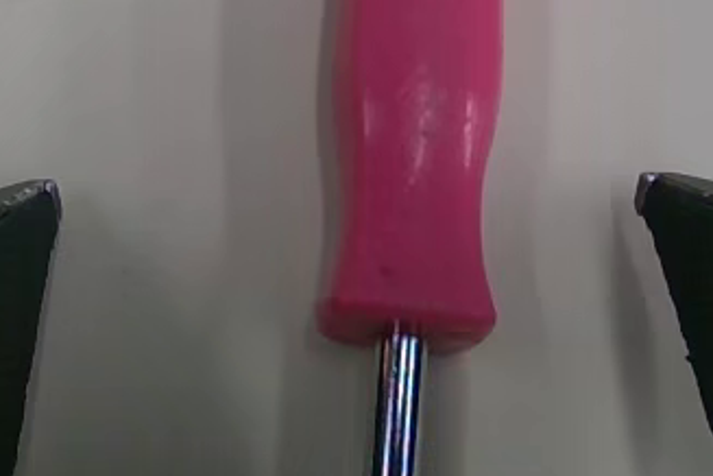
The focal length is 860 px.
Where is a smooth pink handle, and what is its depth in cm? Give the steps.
Position in the image: (419, 51)
Opposite edges: (340, 26), (501, 37)
Size in the image = sqrt((501 - 340)**2 + (37 - 26)**2) = 161 px
Real size ~ 2.0 cm
Distance = focal length * real size / size in the image = 860 * 2.0 / 161 = 10.7 cm
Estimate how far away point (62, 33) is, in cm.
12.7
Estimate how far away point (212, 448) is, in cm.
10.3
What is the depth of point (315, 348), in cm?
10.8
